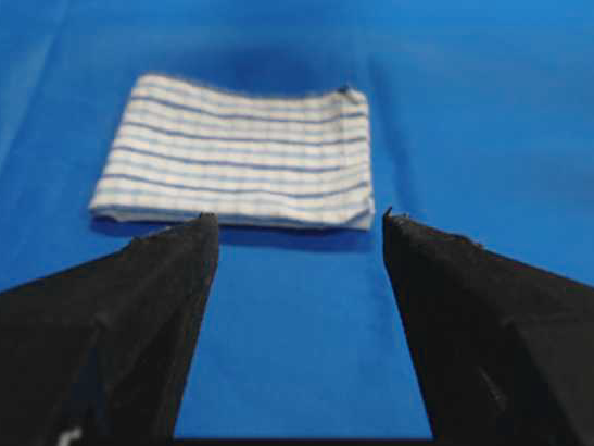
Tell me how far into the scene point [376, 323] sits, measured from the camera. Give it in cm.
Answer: Approximately 41.0 centimetres
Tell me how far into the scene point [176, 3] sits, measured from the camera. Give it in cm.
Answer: Approximately 64.1 centimetres
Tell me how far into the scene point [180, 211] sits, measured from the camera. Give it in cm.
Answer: Approximately 45.5 centimetres
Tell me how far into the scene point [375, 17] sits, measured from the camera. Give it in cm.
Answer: Approximately 63.6 centimetres
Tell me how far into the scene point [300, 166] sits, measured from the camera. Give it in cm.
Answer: Approximately 48.9 centimetres
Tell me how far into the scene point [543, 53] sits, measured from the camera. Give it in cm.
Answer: Approximately 60.6 centimetres
